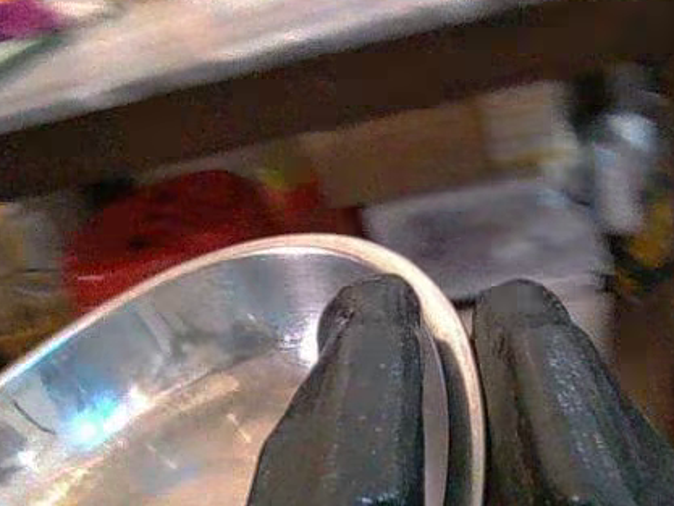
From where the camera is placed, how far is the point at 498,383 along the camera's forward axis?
0.255ft

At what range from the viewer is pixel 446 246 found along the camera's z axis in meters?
1.04

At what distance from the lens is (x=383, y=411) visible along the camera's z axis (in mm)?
66

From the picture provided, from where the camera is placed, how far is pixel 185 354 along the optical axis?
19.1cm

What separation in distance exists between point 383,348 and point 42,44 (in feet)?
3.03

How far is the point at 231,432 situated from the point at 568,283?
0.82m

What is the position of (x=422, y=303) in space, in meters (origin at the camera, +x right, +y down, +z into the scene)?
(0.015, 0.009, 0.111)

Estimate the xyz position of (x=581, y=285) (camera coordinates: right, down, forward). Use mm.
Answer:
(351, 46, 914)

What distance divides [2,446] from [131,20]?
821 mm

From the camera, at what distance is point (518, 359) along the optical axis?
7.4 cm

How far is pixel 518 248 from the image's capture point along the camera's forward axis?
97.8cm

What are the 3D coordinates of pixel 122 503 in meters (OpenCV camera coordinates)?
(-0.056, 0.066, 0.175)

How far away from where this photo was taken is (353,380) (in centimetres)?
7.1

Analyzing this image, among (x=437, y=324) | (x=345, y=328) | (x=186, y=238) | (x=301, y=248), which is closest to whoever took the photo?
(x=345, y=328)

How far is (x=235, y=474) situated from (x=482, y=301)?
0.10 meters

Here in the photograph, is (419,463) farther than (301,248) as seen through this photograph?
No

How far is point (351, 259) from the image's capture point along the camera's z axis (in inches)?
6.03

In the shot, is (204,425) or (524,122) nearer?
(204,425)

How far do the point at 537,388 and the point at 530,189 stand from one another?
106.5cm

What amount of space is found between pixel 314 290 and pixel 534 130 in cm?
102.0

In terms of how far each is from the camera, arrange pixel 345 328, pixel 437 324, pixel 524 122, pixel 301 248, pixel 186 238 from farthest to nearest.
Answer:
pixel 524 122, pixel 186 238, pixel 301 248, pixel 437 324, pixel 345 328

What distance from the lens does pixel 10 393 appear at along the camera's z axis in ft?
0.63

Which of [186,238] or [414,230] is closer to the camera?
[186,238]
